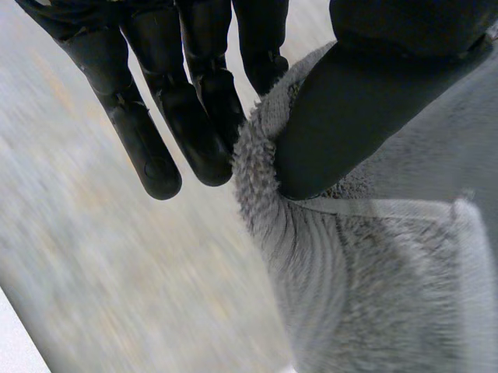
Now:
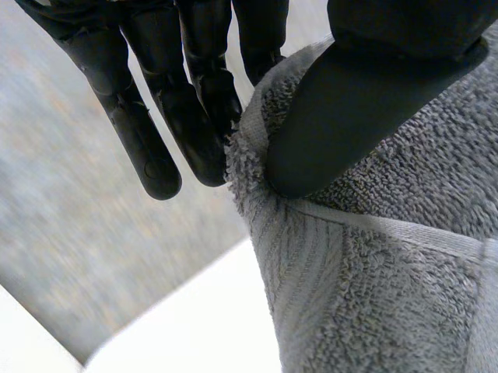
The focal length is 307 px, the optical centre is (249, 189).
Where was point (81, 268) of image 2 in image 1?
[139, 355]
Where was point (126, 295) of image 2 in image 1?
out of view
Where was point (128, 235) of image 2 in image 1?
[197, 315]
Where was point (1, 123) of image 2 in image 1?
[75, 181]
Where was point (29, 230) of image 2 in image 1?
[88, 302]
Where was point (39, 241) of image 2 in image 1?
[97, 316]
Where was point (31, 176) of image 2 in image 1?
[97, 238]
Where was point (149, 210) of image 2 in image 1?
[223, 282]
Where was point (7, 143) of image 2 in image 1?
[78, 202]
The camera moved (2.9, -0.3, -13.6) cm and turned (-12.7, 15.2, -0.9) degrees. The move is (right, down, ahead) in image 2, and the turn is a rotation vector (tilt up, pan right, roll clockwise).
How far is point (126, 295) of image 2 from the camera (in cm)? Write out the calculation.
Same point in image 1: out of view, so can't triangulate
Estimated depth ≈ 63.5 cm
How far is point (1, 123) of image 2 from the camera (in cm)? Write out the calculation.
Same point in image 1: (75, 181)
Lens distortion: small
With the camera's turn undone = (75, 181) rotated by (12.7, -15.2, 0.9) degrees = (-65, 97)
Shift in x = -65 - 1 = -66 px
Pixels from centre = -65 - 249 = -314 px
Depth = (focal length * move right - pixels from centre * move ahead) / shift = (307 * 2.9 - (-314) * (-13.6)) / (-66) = (890.3 - 4270.4) / (-66) = -3380.1 / (-66) = 51.2 cm
